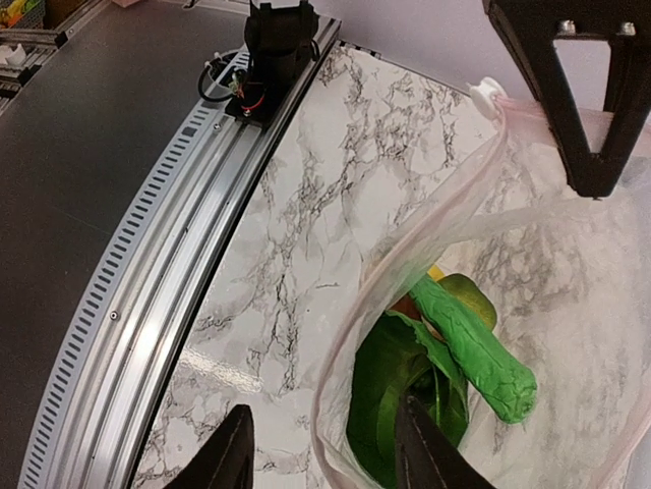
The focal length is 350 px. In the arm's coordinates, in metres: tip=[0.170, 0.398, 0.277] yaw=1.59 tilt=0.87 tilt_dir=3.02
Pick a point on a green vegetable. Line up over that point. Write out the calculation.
Green vegetable: at (516, 404)
Where the gripper would land: (277, 395)
Error right in the image ≈ 0.116 m
Error up in the image ≈ -0.010 m
Image right, in the arm's axes = (cos(yaw), sin(yaw)) = (cos(1.59), sin(1.59)) = (-0.019, 1.000)
Image up, in the arm's axes = (-sin(yaw), cos(yaw)) = (-1.000, -0.019)
Move = error right * image right + error up * image up = 0.116 * (-0.019, 1.000) + (-0.010) * (-1.000, -0.019) = (0.008, 0.116) m
Target = tip + move = (0.170, 0.398) + (0.008, 0.116) = (0.178, 0.514) m
Length of the move = sqrt(0.008^2 + 0.116^2) = 0.116 m
Lined up already (within 0.02 m)? 0.116 >= 0.02, so no
